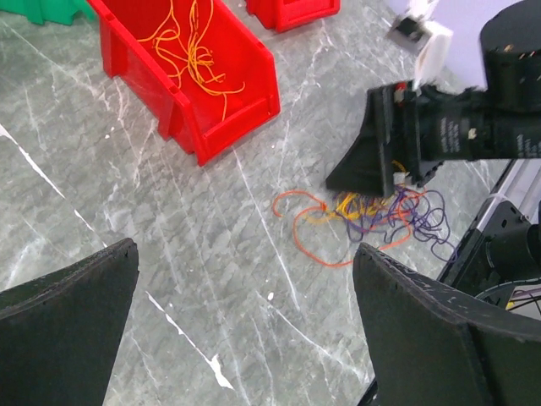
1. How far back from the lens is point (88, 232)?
0.320 m.
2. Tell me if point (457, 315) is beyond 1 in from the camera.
Yes.
